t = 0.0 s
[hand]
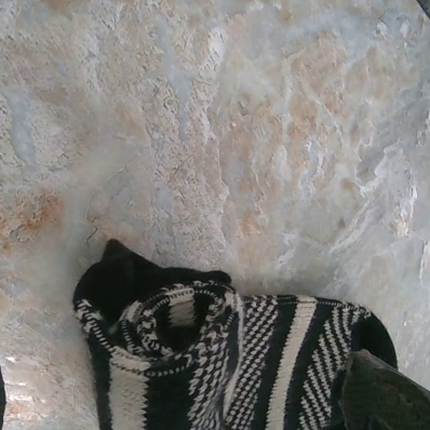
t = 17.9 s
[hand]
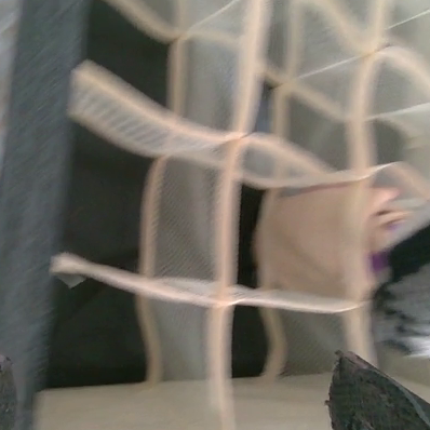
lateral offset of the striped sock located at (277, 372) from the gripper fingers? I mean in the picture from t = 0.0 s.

Right 4.4 cm.

